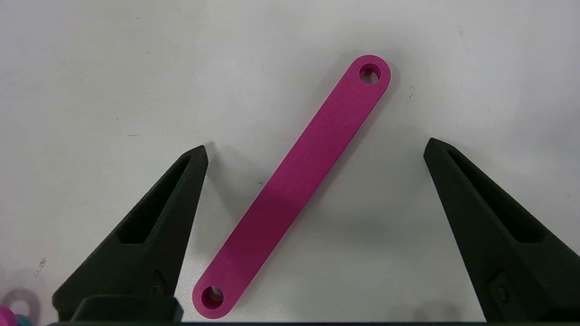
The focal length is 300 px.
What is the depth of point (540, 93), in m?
0.121
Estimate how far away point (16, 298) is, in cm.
12.9
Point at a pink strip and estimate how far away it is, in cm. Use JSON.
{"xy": [309, 161], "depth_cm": 11.8}
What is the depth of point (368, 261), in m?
0.120
